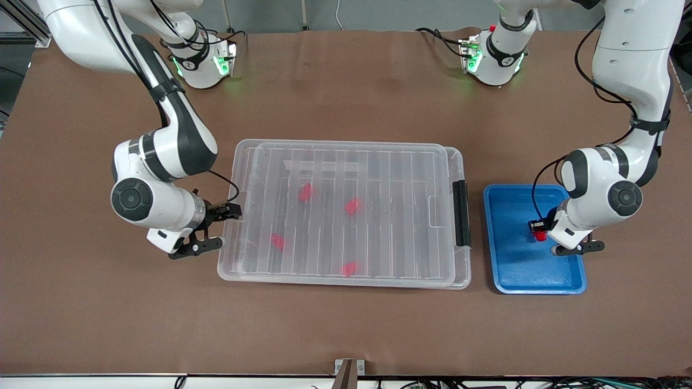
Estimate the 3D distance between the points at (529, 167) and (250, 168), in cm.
88.8
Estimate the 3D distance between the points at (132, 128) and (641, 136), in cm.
146.3
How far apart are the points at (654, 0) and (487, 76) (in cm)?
68.5
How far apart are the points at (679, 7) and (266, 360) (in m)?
1.151
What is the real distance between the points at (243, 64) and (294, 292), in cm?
86.6
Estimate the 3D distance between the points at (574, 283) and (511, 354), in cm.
28.0
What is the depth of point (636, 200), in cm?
69.8
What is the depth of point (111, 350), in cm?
99.3
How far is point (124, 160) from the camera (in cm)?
60.6
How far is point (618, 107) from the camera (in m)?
1.254
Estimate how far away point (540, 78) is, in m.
1.296
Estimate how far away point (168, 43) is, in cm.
110.3
